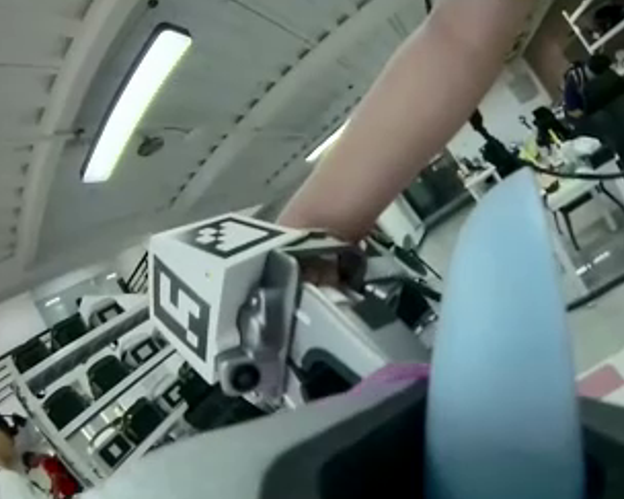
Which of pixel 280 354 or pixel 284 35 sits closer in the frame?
pixel 280 354

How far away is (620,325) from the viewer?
1.061 meters

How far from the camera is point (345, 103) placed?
181.31 inches

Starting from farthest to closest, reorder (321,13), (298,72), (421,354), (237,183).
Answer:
(237,183) → (298,72) → (321,13) → (421,354)

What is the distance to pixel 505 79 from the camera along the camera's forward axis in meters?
3.878

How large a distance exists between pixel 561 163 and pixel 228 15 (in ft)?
8.394

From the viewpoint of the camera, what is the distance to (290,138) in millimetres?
4585

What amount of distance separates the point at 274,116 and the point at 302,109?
1.844ft

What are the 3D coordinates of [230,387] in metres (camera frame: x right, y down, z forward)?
(-0.050, 0.077, 0.182)

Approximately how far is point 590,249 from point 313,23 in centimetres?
320.7

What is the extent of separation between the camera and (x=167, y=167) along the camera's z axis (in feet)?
11.737

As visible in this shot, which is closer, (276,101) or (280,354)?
(280,354)

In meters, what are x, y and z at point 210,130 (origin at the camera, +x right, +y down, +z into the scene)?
(-1.146, -1.238, 3.400)

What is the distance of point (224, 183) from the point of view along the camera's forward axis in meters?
4.669

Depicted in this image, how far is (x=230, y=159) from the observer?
12.778ft

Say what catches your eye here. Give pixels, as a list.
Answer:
- plate [499, 343]

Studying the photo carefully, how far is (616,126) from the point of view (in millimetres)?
1173

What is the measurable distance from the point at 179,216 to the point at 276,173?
1.768 metres
